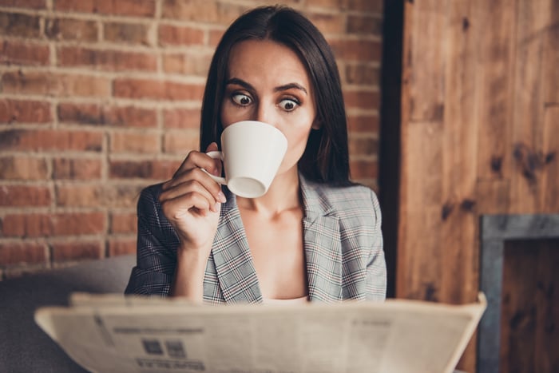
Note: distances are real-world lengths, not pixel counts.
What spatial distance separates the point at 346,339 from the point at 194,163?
1.42ft

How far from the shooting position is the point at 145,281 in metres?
0.96

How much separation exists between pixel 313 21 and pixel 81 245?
1093 mm

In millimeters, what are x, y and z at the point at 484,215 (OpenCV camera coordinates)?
(732, 103, 1709)

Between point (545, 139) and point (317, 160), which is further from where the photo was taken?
point (545, 139)

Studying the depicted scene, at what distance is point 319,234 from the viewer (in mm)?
1146

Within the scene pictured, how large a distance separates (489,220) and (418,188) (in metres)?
0.29

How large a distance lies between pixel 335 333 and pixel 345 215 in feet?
2.39

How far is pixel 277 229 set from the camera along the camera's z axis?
3.86 ft

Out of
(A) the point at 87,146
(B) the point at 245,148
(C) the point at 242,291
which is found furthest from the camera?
(A) the point at 87,146

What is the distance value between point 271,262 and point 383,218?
78 centimetres

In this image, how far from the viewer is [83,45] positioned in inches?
58.2

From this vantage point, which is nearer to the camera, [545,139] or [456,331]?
[456,331]

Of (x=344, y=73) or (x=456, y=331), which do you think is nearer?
(x=456, y=331)

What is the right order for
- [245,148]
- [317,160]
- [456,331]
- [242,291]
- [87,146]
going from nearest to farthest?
[456,331], [245,148], [242,291], [317,160], [87,146]

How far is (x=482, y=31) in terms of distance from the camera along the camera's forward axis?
1.65m

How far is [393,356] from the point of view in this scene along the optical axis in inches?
20.6

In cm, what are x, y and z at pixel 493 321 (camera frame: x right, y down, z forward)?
(79, 50, 176)

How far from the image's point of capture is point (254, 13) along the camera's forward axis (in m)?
1.12

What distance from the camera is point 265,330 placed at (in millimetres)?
490

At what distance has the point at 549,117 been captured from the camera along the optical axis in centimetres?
172

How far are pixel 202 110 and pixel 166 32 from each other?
1.67ft

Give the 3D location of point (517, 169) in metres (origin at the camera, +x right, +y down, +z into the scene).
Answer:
(0.86, -0.06, 1.71)
